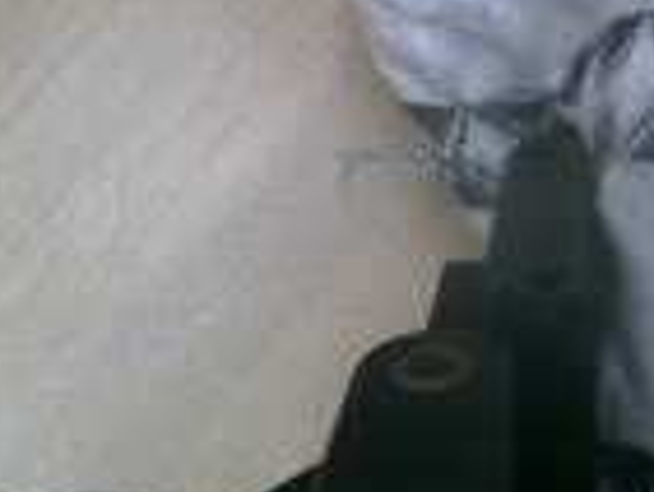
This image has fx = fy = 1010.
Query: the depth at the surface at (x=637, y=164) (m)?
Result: 0.070 meters.
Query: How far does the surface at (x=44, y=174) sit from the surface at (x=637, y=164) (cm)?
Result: 7.8 centimeters.
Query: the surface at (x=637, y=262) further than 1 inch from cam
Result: Yes.
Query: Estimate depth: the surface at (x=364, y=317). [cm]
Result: 12.3 centimeters.
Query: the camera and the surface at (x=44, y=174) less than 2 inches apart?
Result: No.
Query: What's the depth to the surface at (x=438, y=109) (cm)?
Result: 9.2 centimeters.
